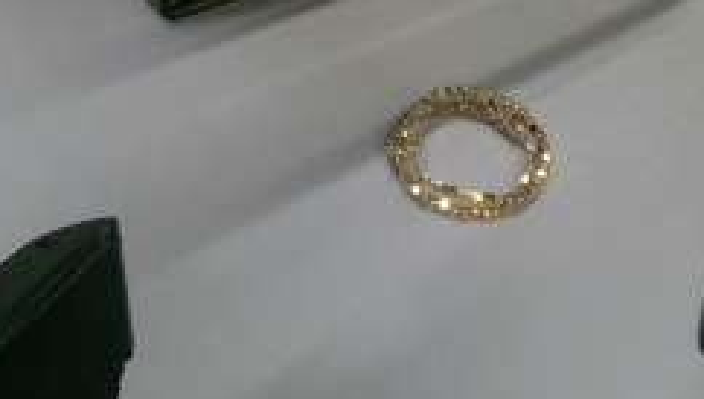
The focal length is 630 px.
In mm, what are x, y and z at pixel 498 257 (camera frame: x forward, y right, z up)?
(167, 39, -15)

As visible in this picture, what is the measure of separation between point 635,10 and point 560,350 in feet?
0.520

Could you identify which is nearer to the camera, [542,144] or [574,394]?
[574,394]

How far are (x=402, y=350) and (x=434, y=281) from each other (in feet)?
0.071

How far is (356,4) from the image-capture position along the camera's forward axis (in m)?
0.234

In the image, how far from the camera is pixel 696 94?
0.217 metres

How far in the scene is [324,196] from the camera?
175 millimetres

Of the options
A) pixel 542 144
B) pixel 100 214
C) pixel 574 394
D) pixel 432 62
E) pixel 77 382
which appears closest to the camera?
pixel 77 382

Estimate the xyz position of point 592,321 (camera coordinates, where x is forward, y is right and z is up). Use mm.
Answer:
(157, 60, -30)

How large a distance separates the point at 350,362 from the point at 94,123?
0.104 m

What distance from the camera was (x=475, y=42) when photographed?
22.5cm

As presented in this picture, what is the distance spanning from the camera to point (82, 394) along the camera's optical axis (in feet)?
0.248

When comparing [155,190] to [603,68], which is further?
[603,68]

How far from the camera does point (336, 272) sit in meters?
0.160

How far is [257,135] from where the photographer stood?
18.8 cm

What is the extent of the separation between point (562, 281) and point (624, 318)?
0.017 metres

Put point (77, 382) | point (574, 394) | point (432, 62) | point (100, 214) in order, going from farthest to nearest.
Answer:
1. point (432, 62)
2. point (100, 214)
3. point (574, 394)
4. point (77, 382)

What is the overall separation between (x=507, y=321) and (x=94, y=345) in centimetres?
10.5

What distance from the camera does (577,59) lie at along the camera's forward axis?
0.224 meters

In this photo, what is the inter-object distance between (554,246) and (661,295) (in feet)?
0.097

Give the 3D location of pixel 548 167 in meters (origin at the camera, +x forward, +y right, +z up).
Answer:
(0.188, 0.058, 0.010)

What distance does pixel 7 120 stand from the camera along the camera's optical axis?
0.183 meters

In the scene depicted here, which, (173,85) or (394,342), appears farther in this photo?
(173,85)
